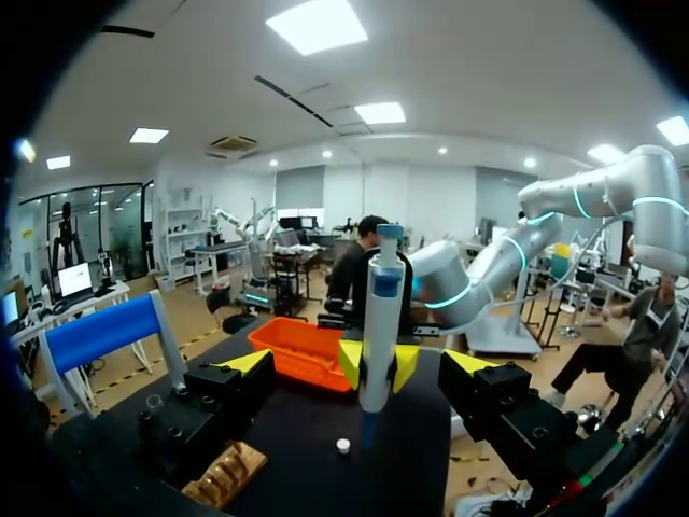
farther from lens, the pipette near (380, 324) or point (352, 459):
Point (352, 459).
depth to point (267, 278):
9 feet.
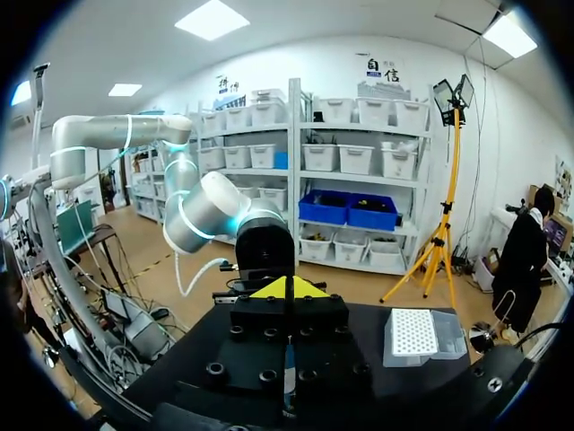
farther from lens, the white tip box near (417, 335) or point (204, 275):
Point (204, 275).
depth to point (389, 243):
6 feet.
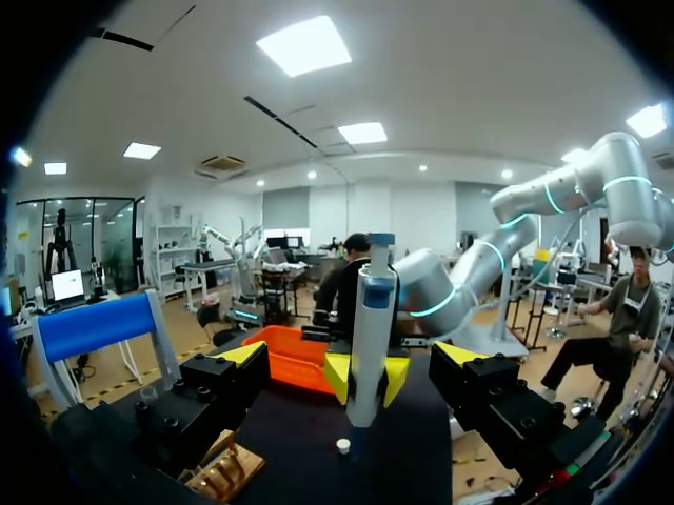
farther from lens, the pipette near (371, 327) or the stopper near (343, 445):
The stopper.
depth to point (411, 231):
17 feet.
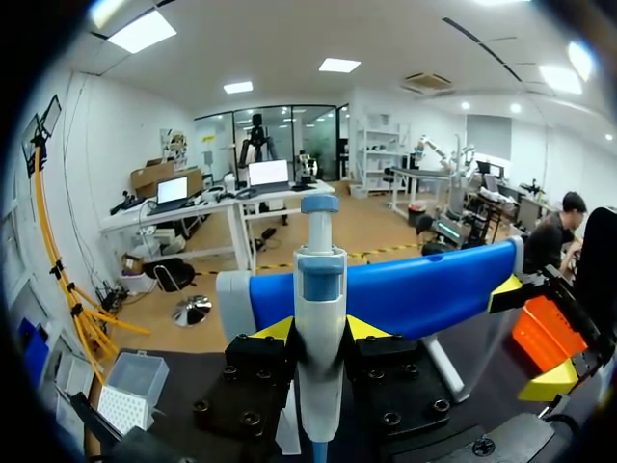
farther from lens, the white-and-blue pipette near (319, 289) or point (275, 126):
Point (275, 126).
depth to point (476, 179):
12 feet.
